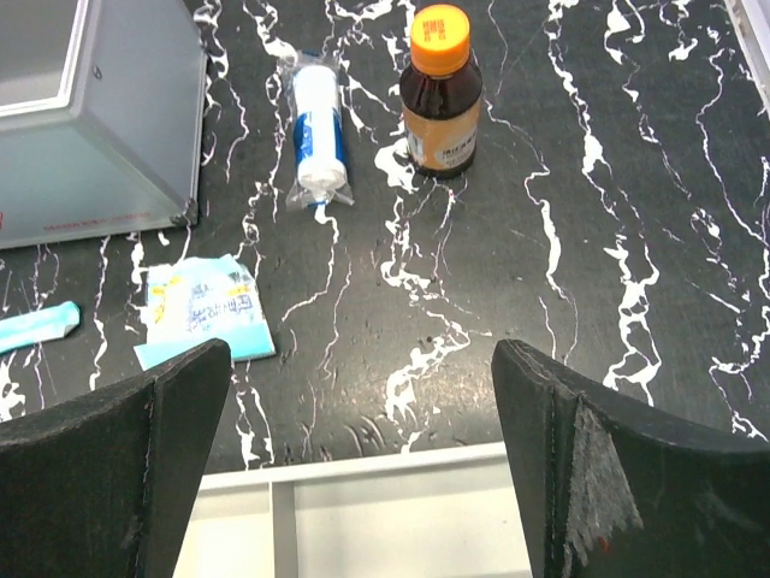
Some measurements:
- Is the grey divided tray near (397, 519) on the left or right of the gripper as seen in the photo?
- Right.
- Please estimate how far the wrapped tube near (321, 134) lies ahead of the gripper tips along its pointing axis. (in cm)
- 18.0cm.
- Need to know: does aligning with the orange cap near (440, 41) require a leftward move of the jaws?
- No.
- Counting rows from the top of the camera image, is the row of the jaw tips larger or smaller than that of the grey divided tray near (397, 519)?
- Smaller.
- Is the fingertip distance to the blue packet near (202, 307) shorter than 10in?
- Yes.
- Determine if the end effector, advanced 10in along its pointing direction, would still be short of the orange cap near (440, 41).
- No.
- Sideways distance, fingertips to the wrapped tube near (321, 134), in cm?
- Left: 2.8cm.
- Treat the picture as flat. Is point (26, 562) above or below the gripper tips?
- Below.
